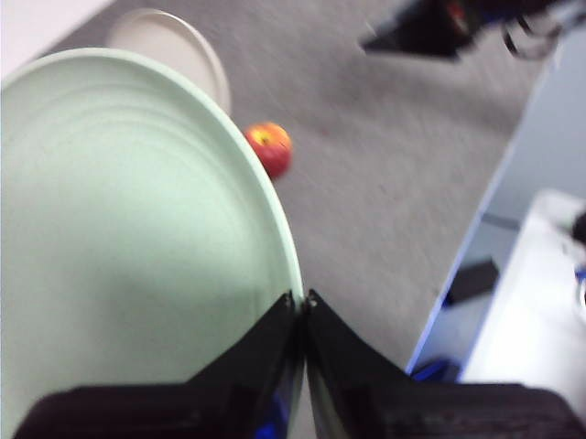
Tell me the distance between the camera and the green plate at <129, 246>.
16.3 centimetres
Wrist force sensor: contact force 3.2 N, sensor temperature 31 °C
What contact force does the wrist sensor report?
The wrist sensor reports a contact force of 3.2 N.
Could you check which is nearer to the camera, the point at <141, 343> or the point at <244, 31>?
the point at <141, 343>
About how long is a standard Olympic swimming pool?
An Olympic swimming pool is 50 metres long.
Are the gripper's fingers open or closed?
They are closed on the edge of something thin.
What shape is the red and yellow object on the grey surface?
Round, like a ball
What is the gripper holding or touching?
It is gripping the rim of a pale green plate.
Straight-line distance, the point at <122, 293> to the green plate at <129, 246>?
2.0 centimetres
